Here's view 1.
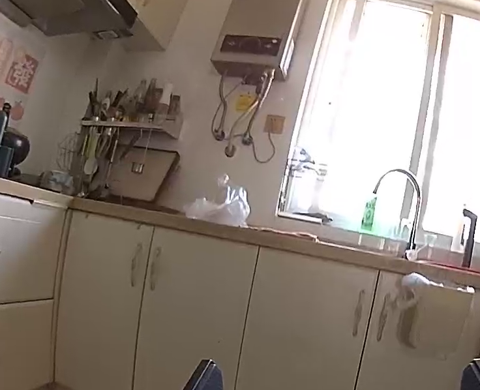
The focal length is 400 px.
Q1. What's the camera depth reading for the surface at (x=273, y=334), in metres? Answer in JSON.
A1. {"result_m": 1.18}

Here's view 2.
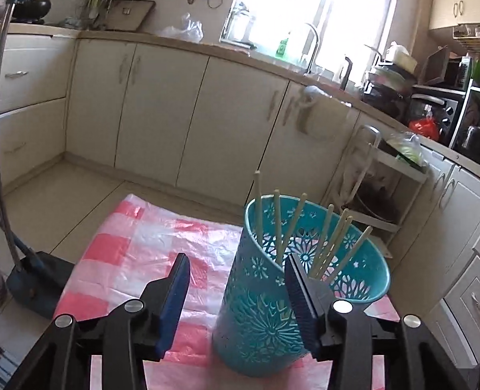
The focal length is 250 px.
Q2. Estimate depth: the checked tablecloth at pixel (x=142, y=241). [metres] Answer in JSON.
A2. {"result_m": 0.33}

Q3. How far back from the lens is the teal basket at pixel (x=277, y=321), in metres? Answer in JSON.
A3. {"result_m": 0.16}

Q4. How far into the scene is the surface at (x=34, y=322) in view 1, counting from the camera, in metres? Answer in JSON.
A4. {"result_m": 1.27}

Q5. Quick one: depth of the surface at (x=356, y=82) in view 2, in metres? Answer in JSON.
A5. {"result_m": 1.50}

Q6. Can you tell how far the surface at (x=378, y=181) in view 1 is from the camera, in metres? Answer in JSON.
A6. {"result_m": 1.71}

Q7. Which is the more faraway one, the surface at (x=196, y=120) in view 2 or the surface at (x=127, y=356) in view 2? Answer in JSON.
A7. {"result": "surface at (x=196, y=120) in view 2"}

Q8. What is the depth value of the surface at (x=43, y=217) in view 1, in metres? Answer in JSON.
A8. {"result_m": 1.30}

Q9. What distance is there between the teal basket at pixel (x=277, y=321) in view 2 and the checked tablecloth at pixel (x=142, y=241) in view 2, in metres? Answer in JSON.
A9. {"result_m": 0.24}

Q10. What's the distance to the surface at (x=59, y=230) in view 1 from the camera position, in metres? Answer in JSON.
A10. {"result_m": 1.39}

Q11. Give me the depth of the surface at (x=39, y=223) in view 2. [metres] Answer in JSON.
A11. {"result_m": 0.77}

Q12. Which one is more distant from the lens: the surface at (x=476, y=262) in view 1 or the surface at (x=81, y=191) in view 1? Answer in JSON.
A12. {"result": "surface at (x=81, y=191) in view 1"}

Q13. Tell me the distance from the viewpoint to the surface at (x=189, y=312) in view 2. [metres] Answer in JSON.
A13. {"result_m": 0.26}

